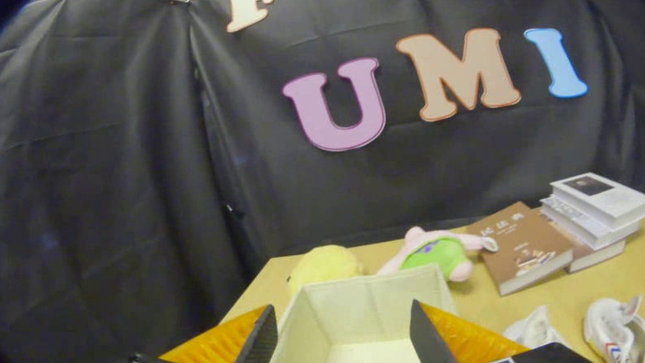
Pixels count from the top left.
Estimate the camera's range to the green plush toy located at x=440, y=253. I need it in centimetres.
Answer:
43 centimetres
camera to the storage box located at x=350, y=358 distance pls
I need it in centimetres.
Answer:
32 centimetres
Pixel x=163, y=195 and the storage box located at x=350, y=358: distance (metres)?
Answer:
0.82 metres
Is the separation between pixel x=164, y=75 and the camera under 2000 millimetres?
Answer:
Yes
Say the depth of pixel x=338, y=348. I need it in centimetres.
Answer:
35 centimetres
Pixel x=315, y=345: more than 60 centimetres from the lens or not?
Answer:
No
